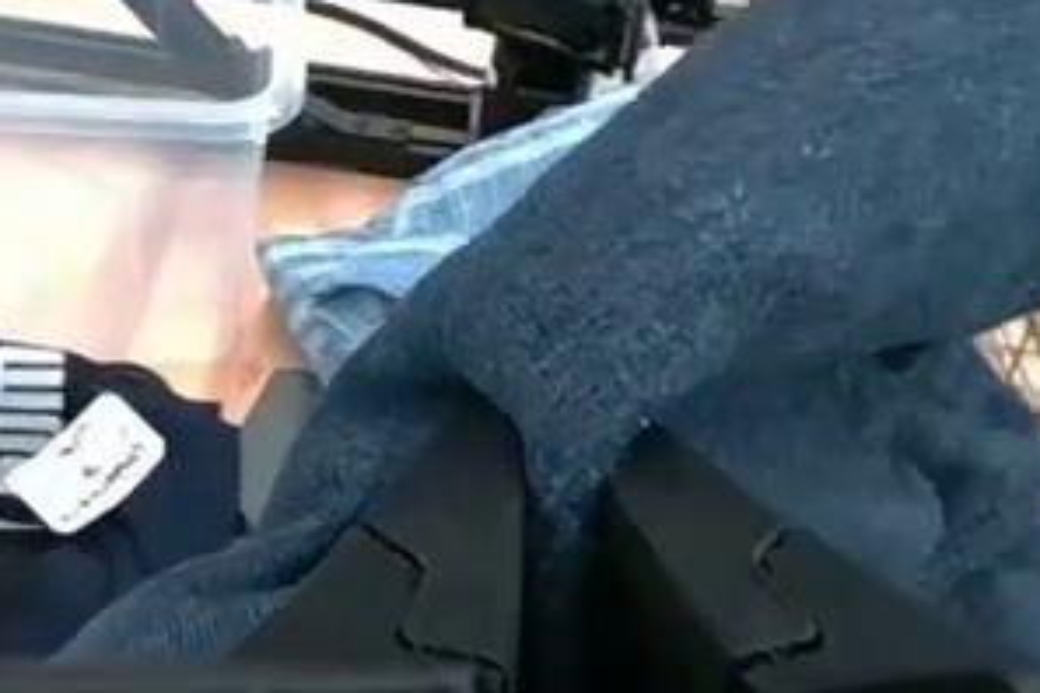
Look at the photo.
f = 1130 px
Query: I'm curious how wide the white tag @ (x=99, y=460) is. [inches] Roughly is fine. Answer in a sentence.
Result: The estimated width of the white tag @ (x=99, y=460) is 2in.
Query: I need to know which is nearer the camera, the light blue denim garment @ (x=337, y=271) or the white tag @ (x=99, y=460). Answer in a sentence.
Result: In this photo, of the light blue denim garment @ (x=337, y=271) and the white tag @ (x=99, y=460), the one closer to the camera is the white tag.
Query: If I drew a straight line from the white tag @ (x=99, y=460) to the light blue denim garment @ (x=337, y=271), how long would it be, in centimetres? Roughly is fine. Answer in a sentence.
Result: The vector from the white tag @ (x=99, y=460) to the light blue denim garment @ (x=337, y=271) has a length of 13cm.
